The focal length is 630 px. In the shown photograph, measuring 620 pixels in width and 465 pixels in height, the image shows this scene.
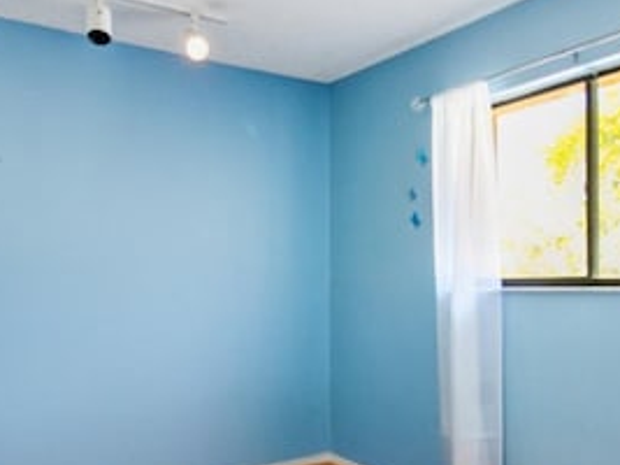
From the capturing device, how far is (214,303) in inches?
151

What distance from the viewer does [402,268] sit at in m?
3.64

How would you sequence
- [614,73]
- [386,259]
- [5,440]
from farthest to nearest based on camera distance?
[386,259]
[5,440]
[614,73]

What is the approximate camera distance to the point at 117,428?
3426mm

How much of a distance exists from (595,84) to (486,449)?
5.55 ft

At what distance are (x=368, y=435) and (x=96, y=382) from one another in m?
1.63

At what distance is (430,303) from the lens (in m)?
3.44

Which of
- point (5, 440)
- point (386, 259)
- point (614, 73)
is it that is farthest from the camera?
point (386, 259)

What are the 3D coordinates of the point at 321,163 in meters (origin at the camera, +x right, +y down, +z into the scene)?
(0.10, -0.42, 4.34)

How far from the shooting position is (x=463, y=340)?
292cm

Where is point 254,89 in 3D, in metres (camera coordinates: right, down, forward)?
(-0.32, -0.85, 4.12)

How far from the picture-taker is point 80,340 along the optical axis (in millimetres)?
3384

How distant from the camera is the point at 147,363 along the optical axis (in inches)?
140

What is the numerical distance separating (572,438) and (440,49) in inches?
82.8

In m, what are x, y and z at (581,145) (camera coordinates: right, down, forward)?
(1.21, -0.37, 2.78)

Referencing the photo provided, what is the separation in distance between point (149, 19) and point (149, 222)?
103 cm

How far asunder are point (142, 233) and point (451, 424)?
1.98 metres

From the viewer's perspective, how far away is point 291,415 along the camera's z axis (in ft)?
13.2

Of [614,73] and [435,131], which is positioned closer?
[614,73]

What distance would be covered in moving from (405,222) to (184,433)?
1782 mm

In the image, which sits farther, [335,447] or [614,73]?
[335,447]

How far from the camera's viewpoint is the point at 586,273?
266 centimetres
